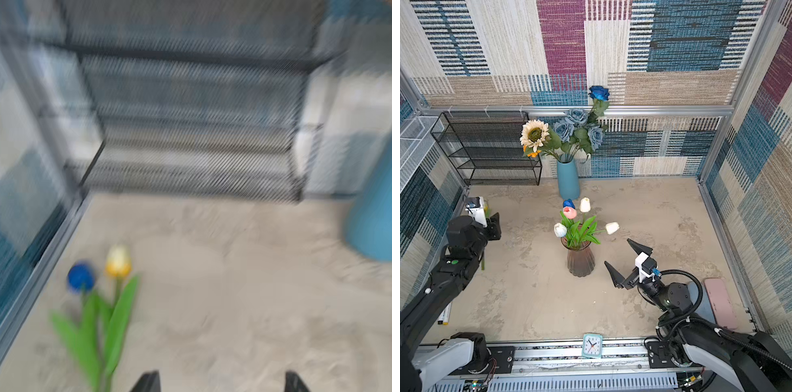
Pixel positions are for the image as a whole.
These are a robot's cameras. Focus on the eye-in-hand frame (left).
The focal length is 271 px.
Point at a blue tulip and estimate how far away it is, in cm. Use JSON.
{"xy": [81, 278], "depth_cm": 35.7}
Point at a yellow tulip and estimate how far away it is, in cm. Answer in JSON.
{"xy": [117, 259], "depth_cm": 37.8}
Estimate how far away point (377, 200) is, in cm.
35.2
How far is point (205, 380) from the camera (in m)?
0.30
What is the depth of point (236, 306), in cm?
35.7
